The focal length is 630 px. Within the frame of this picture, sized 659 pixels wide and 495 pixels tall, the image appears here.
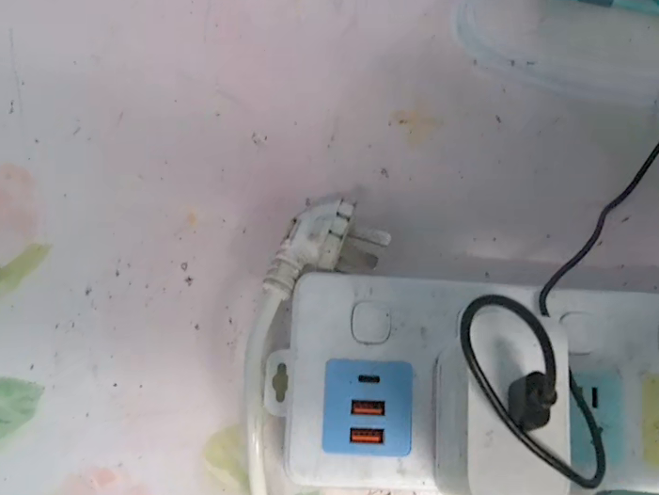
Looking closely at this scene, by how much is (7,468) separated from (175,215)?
0.12m

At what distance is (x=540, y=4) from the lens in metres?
0.33

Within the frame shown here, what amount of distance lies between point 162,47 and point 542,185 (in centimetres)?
19.0

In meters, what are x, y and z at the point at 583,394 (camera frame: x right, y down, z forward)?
(0.102, 0.056, 0.237)

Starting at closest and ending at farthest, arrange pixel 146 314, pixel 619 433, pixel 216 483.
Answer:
pixel 619 433, pixel 216 483, pixel 146 314

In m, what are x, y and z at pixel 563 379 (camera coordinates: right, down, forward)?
(0.072, 0.039, 0.184)

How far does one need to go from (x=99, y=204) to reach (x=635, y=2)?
0.901 feet

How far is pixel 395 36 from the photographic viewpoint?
321 millimetres

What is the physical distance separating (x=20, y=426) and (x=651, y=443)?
257 mm

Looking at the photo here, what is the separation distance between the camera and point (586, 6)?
1.069 feet

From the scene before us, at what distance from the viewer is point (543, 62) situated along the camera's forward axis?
0.32 meters

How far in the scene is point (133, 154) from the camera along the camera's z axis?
0.30 metres

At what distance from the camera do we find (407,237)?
291 mm

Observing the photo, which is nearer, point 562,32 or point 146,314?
point 146,314

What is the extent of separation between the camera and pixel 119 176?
301 mm

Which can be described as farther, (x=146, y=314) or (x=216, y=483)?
(x=146, y=314)

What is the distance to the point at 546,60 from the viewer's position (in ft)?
1.04
